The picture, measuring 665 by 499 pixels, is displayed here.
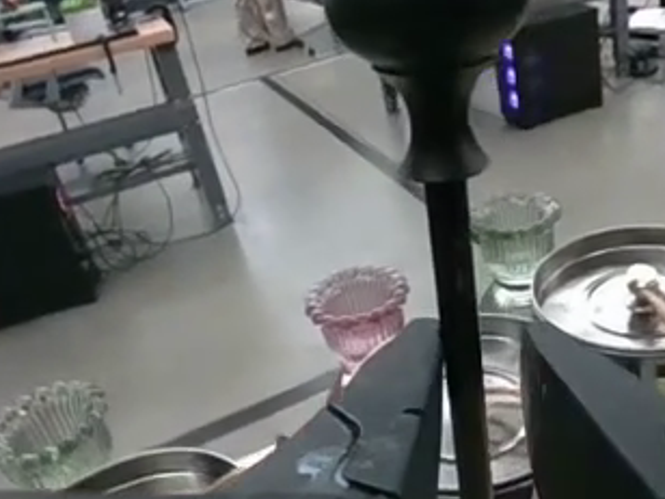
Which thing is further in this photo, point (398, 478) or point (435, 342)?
point (435, 342)

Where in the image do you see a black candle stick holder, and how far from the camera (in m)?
[426, 1], 0.081 m

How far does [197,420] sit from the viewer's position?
209.7 centimetres

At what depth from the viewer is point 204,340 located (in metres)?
2.475

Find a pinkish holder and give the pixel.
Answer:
(359, 316)

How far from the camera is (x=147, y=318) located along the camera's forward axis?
8.762 feet

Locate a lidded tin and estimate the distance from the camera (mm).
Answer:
(653, 305), 223 mm

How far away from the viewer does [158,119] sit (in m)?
3.020

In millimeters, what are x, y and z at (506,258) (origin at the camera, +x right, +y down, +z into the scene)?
(74, 4, 290)

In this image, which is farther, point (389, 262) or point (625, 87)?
point (625, 87)

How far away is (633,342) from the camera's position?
0.699 ft

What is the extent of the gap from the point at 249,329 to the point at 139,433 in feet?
1.732

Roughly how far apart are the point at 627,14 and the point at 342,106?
1.773 meters

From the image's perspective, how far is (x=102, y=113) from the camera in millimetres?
3354

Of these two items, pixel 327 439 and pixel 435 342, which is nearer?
pixel 327 439

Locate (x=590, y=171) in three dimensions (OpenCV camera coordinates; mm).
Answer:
(1140, -343, 2969)

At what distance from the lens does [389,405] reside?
0.074 m

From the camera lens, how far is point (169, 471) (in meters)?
0.213

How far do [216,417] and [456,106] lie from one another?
2.091 metres
